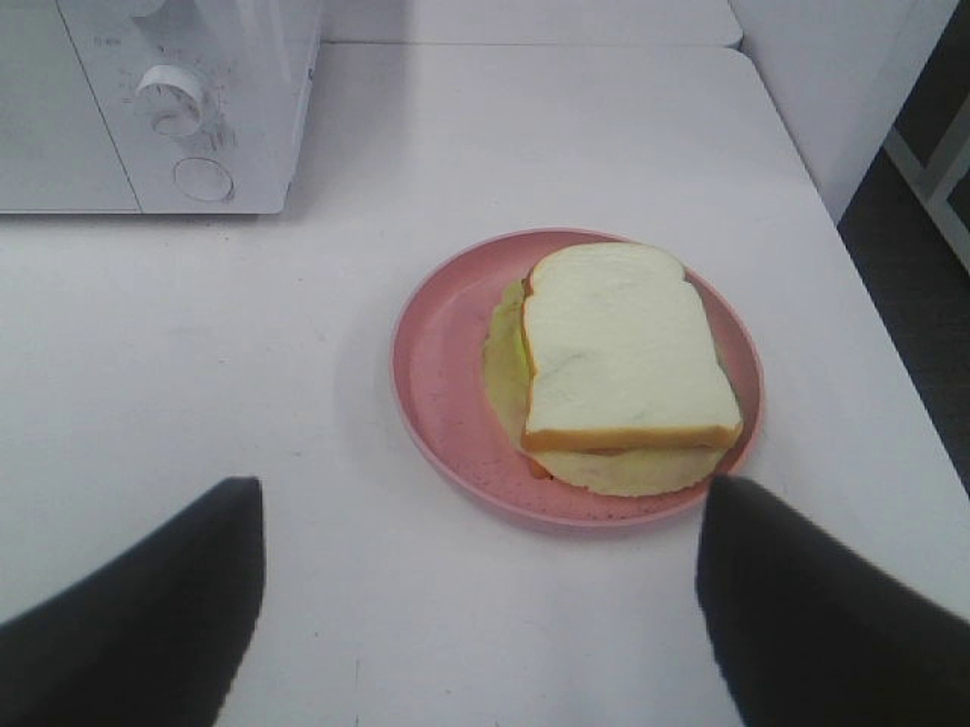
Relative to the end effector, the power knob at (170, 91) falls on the left.
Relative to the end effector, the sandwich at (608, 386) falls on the right.
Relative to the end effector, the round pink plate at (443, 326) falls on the left.
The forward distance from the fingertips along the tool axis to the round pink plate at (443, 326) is 34.4 cm.
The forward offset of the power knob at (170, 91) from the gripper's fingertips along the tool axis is 34.0 cm.
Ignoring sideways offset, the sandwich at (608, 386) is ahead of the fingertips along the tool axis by 25.6 cm.
